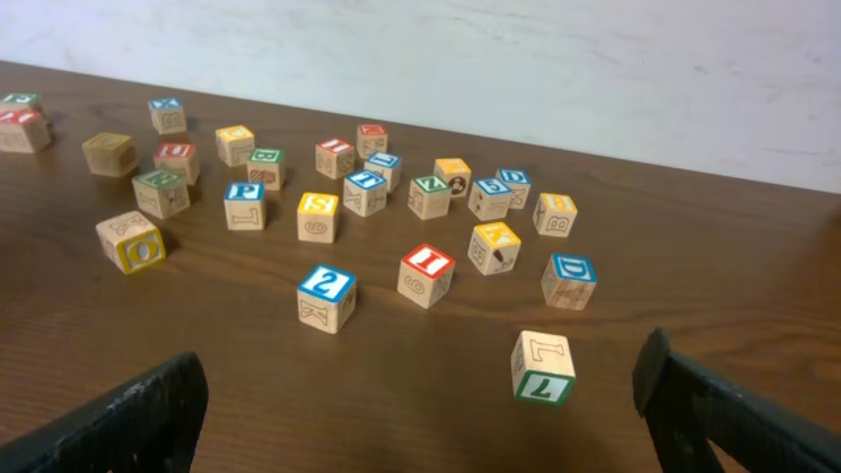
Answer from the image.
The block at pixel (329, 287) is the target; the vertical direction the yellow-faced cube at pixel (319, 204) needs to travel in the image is down.
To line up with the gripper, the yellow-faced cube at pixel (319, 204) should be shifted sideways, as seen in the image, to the right.
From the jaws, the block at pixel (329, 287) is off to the left as seen in the photo.
